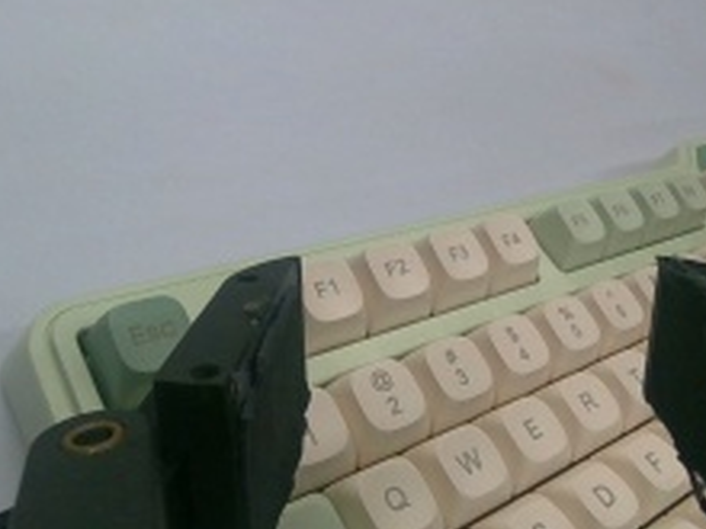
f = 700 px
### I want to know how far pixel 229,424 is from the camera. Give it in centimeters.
Somewhere near 7.0 cm.

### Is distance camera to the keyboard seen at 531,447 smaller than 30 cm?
Yes

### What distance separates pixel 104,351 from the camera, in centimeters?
Roughly 12.8 cm from the viewpoint.

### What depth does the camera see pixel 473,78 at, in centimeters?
32.2 cm.

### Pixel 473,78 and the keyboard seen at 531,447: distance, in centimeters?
About 22.0 cm apart.

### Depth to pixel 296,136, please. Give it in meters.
About 0.254 m.

